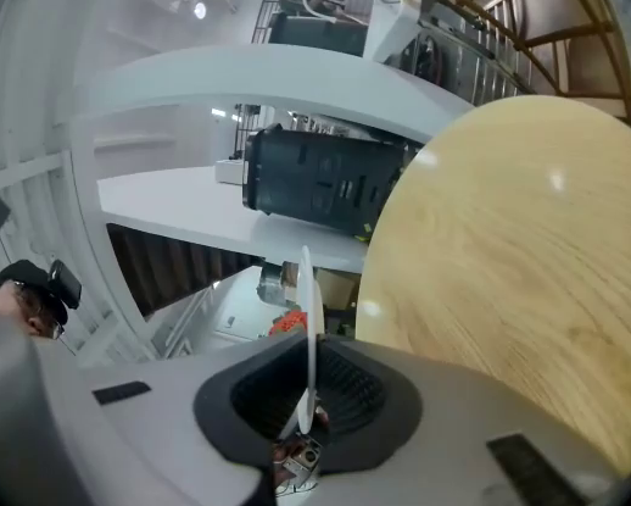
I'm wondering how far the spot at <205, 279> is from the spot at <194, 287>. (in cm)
19.8cm.
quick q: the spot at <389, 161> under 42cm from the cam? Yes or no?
No.
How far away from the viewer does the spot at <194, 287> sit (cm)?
235.7cm.
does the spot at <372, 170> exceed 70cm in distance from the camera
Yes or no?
Yes.
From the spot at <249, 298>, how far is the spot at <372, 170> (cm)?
391.9cm.
